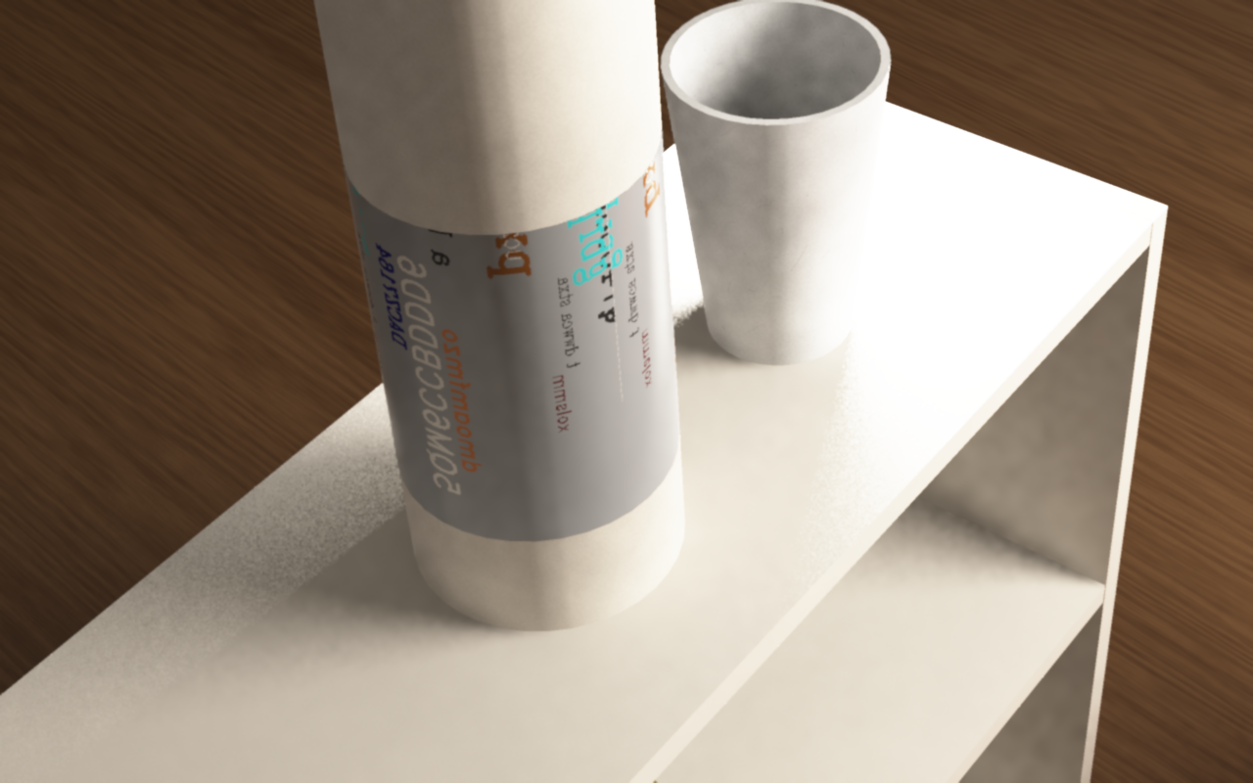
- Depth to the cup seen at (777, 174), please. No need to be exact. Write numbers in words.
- six hundred eighty-seven millimetres
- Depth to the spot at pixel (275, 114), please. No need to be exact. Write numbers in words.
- one thousand six hundred three millimetres
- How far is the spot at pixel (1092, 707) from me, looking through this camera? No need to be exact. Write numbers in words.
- nine hundred eighty-nine millimetres
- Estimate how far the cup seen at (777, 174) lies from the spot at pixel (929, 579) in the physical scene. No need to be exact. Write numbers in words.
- three hundred six millimetres
